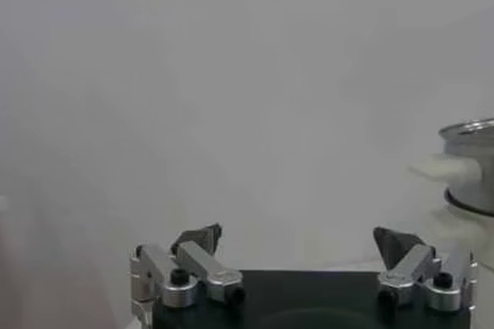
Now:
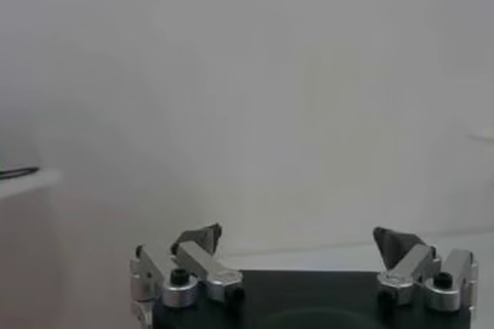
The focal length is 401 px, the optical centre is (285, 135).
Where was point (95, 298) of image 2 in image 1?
[46, 327]
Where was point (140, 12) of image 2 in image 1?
[95, 37]
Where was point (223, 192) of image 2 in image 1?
[180, 217]
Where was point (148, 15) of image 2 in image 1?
[104, 39]
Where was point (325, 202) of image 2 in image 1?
[281, 226]
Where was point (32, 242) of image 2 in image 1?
out of view
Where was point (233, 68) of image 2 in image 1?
[189, 94]
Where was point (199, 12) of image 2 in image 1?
[156, 38]
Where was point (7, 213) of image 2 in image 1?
out of view
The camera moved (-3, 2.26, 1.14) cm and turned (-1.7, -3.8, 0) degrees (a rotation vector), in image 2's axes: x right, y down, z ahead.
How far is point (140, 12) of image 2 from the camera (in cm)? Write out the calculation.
Same point in image 1: (95, 37)
Lens distortion: small
Without the rotation = (95, 37) rotated by (1.7, 3.8, 0) degrees = (125, 27)
Shift in x = 125 − 140 = -15 px
Pixels from centre = 125 − 285 = -160 px
Depth = (focal length × move right − pixels from centre × move ahead) / shift = (401 × (-3) − (-160) × 1.14) / (-15) = (-1203 − (-182.4)) / (-15) = -1020.6 / (-15) = 68.0 cm
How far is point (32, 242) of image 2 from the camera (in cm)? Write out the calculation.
Same point in image 1: out of view, so can't triangulate
Depth by eye ≈ 77.4 cm
